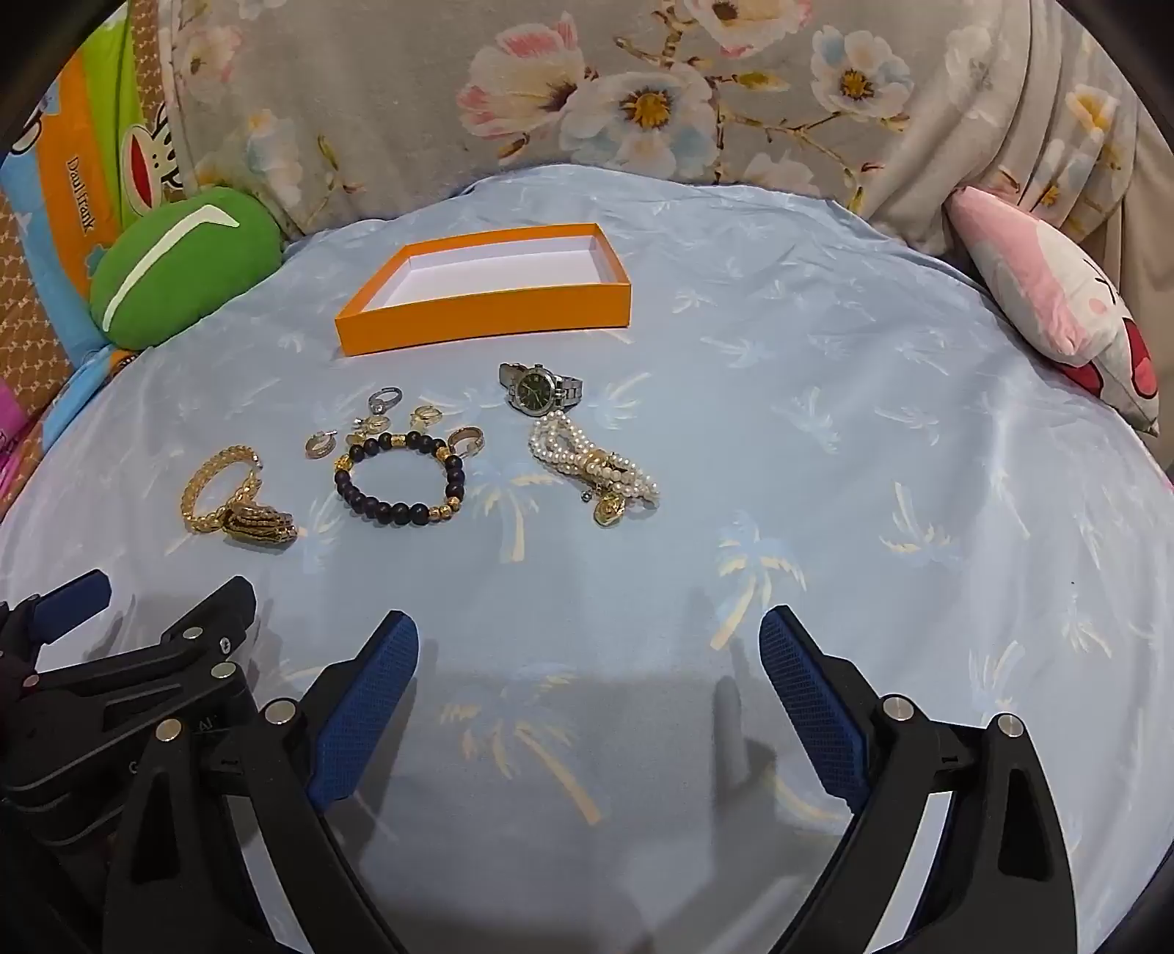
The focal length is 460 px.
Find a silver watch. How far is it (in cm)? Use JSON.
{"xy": [540, 392], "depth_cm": 21.9}
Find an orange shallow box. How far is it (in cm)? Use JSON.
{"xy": [544, 276], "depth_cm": 37.6}
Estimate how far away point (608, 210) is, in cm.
47.2
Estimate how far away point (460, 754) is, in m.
0.11
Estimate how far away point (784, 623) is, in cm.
10.1
